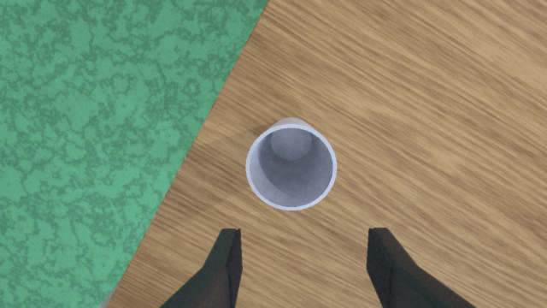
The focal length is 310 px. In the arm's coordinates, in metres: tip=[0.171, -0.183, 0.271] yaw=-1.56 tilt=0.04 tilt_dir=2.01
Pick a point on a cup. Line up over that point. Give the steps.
Cup: pixel (291, 165)
Spot straight below the gripper: (297, 147)
Error right in the image ~ -0.007 m
Error up in the image ~ -0.015 m
Image right, in the arm's axes = (cos(yaw), sin(yaw)) = (cos(-1.56), sin(-1.56)) = (0.011, -1.000)
Image up, in the arm's axes = (-sin(yaw), cos(yaw)) = (1.000, 0.011)
Move = error right * image right + error up * image up = -0.007 * (0.011, -1.000) + (-0.015) * (1.000, 0.011) = (-0.015, 0.007) m
Target = tip + move = (0.171, -0.183) + (-0.015, 0.007) = (0.156, -0.176) m
Length of the move = sqrt((-0.015)**2 + 0.007**2) = 0.017 m
Lined up already (within 0.02 m)? 0.017 < 0.02, so yes
